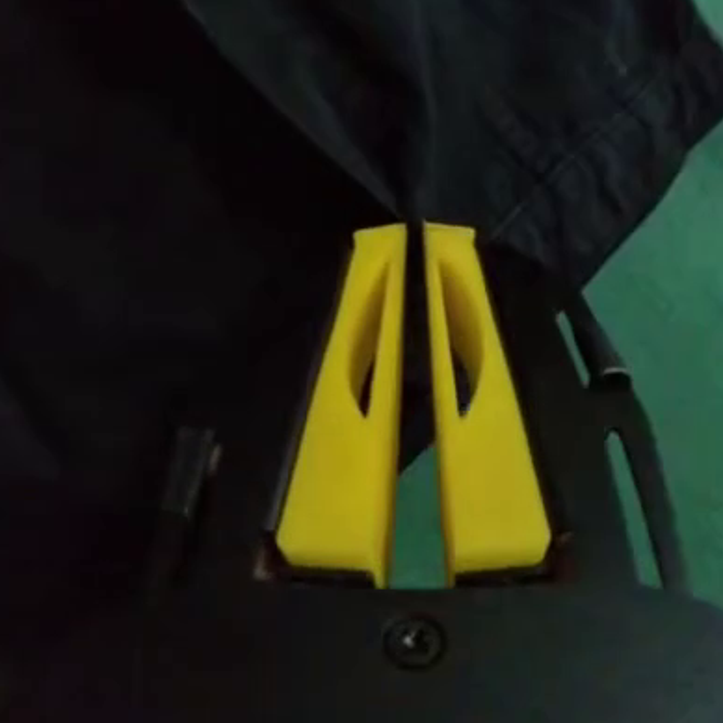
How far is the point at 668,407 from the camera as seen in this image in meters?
0.251

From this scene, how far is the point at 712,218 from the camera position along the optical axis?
26.2 centimetres

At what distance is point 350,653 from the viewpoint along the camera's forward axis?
52mm

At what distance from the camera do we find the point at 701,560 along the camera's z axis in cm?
24.9

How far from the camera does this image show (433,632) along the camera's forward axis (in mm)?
53

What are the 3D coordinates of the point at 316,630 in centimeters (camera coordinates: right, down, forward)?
(-0.5, 2.9, 5.4)

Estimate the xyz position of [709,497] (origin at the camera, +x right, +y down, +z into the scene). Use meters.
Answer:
(0.191, 0.087, 0.252)

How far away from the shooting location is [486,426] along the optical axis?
0.255ft

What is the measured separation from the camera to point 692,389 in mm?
253

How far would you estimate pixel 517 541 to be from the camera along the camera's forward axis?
65 millimetres

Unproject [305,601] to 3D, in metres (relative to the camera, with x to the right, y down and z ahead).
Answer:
(-0.007, 0.027, 0.057)

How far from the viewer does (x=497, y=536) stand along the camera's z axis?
0.066 metres
